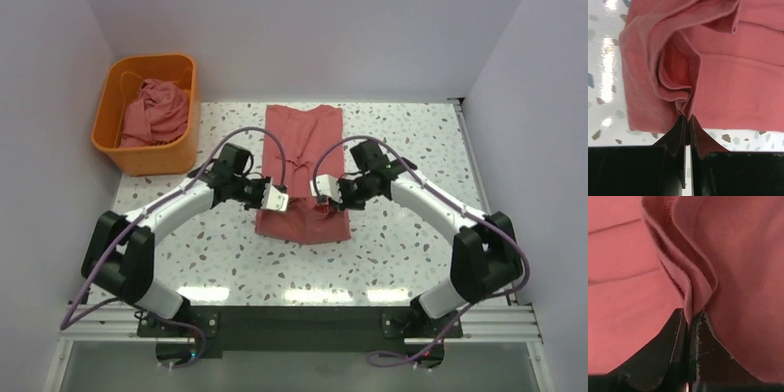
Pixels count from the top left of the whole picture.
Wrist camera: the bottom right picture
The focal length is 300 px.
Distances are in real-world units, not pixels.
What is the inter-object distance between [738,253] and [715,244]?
0.018 metres

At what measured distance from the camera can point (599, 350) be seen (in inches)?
11.61

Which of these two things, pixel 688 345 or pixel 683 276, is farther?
pixel 683 276

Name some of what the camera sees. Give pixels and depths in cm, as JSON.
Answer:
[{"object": "t-shirt", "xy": [749, 220], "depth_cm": 19.0}]

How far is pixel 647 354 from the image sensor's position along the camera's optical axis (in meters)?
0.093

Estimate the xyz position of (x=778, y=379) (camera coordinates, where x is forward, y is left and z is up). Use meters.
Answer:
(0.200, -0.062, -0.057)

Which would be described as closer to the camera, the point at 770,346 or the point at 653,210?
the point at 653,210

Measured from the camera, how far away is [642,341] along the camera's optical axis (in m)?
0.273

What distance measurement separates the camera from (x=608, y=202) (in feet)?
0.899

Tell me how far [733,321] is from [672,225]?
3.09 inches

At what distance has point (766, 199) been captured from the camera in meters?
0.189

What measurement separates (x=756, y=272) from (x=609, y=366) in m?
0.173

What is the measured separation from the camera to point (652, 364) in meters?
0.084

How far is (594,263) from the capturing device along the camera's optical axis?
0.293m

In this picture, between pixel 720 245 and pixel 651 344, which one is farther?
pixel 720 245

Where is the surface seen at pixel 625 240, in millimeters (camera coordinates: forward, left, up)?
(273, 55, 49)

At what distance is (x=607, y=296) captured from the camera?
280 mm
